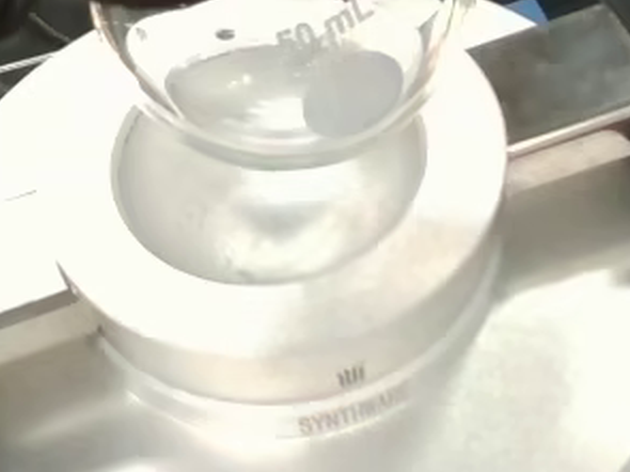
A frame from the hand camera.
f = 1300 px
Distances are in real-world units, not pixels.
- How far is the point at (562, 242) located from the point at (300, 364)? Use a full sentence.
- The distance of the point at (562, 242) from the point at (300, 364) is about 6.2 centimetres.
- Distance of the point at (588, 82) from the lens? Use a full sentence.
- In camera coordinates, the point at (588, 82) has a depth of 23.1 centimetres.
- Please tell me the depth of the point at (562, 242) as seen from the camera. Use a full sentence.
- The depth of the point at (562, 242) is 24.3 centimetres.
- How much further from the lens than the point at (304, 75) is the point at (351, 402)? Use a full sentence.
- The distance from the camera to the point at (351, 402) exceeds that to the point at (304, 75) by 3.8 centimetres.
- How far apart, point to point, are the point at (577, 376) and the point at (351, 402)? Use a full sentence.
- The actual distance between the point at (577, 376) and the point at (351, 402) is close to 4.1 centimetres.
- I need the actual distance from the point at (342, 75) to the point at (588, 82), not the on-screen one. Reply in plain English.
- Straight-line distance, the point at (342, 75) to the point at (588, 82): 6.6 centimetres.
